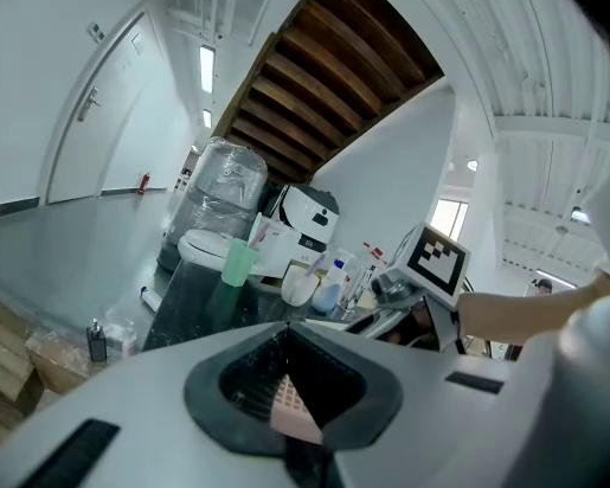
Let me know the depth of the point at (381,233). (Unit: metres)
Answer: About 1.335m from the camera.
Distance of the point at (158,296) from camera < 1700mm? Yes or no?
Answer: Yes
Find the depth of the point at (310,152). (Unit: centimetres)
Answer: About 205.3cm.
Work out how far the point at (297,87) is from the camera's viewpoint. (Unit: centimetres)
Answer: The point at (297,87) sits about 133.8cm away.
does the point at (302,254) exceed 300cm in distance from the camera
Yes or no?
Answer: No
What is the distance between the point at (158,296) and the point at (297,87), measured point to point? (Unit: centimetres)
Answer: It comes to 200.7cm.
